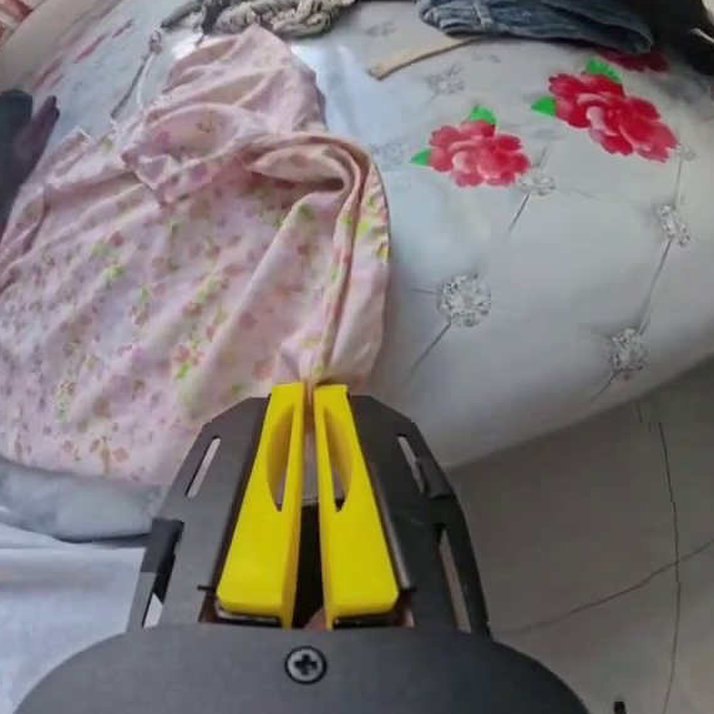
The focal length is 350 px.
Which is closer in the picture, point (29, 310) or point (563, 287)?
point (563, 287)

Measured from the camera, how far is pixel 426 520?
0.073m

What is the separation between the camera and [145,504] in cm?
24.5

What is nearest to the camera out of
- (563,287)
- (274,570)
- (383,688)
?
(383,688)

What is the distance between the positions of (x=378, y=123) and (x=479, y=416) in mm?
255

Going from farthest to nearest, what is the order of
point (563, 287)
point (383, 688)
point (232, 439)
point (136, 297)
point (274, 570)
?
point (136, 297), point (563, 287), point (232, 439), point (274, 570), point (383, 688)

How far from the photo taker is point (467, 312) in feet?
0.732

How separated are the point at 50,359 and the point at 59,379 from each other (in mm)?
36

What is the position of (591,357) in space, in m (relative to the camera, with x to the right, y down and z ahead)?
(0.154, -0.004, 0.206)

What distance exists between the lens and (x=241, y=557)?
0.060 m

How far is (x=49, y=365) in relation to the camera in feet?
0.983

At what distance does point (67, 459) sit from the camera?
0.261 m

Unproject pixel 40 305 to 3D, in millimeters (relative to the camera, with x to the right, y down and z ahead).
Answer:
(-401, -80, 332)

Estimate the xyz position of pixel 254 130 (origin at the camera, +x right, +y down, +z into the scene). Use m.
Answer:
(-0.084, -0.209, 0.277)

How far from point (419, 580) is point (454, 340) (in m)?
0.176

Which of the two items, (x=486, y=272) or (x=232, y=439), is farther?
(x=486, y=272)

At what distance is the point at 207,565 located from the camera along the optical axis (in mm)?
57

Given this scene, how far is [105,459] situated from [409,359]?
0.271 meters

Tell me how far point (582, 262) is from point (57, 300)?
0.520 metres

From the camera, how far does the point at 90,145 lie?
16.13 inches

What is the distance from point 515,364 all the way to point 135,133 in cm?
51.7

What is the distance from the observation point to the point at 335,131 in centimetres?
28.6
